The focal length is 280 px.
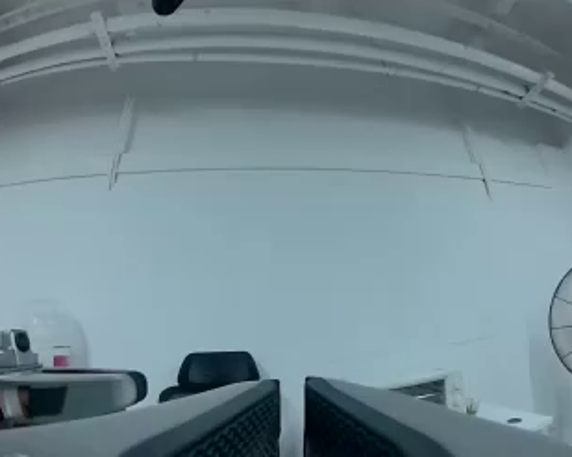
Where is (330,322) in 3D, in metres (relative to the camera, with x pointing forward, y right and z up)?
(1.359, 0.224, -0.479)

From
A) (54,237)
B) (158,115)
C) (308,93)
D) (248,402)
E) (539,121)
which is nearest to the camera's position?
(248,402)

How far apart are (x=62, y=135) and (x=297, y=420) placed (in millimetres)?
2304

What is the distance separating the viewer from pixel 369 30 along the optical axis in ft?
4.467

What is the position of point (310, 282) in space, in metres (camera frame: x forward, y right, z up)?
(1.425, 0.124, -0.278)

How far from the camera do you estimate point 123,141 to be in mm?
1639

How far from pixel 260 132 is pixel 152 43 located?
0.837 m

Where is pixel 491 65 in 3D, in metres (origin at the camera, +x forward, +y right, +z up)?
(1.464, 1.351, 1.104)

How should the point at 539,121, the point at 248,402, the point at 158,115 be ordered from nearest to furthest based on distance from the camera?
1. the point at 248,402
2. the point at 158,115
3. the point at 539,121

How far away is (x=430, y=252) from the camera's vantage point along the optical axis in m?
1.543

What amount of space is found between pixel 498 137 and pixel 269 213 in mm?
2072

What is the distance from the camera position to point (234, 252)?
4.750 feet

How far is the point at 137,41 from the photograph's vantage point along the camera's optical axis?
1.368 metres

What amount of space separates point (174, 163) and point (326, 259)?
1055 mm

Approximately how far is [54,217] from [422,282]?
2.218m

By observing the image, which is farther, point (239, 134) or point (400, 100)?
point (400, 100)

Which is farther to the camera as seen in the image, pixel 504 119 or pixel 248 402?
pixel 504 119

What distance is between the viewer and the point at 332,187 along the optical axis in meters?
1.638

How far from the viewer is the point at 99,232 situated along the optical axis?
1.427 metres

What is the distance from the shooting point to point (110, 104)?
68.46 inches

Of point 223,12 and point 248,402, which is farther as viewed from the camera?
point 223,12

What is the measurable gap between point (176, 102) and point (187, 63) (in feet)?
1.388

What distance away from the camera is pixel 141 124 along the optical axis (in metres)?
1.697
